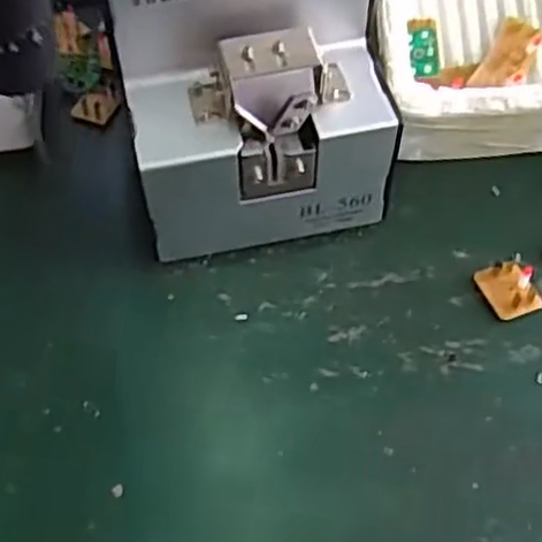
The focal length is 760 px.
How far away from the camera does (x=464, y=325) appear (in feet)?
1.259

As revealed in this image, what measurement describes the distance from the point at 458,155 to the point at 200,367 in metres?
0.190

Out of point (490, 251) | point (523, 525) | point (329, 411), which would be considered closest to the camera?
point (523, 525)

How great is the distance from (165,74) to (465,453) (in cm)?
22.8

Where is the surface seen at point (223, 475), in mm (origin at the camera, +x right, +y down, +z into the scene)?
(-21, 93, 344)

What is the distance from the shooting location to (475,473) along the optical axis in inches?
13.38

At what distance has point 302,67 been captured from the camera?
34.6cm

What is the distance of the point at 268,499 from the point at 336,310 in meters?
0.103

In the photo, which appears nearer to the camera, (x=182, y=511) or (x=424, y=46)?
(x=182, y=511)

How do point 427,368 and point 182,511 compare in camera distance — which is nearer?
point 182,511

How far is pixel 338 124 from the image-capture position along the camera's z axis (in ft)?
1.166

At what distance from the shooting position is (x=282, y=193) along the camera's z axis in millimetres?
377

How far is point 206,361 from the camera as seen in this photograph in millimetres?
374

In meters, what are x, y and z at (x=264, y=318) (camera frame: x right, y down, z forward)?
(-0.004, 0.024, 0.388)

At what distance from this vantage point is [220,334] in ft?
1.258

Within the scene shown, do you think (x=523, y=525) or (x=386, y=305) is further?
(x=386, y=305)

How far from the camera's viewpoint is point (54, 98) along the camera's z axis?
478 millimetres

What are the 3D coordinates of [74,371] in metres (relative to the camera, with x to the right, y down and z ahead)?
(-0.096, 0.049, 0.370)

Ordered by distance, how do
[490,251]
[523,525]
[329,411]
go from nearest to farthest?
[523,525], [329,411], [490,251]

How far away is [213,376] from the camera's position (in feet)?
1.211

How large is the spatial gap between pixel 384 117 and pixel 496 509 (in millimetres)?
181

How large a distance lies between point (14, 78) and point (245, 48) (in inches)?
4.26

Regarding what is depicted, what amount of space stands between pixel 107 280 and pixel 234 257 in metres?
0.069
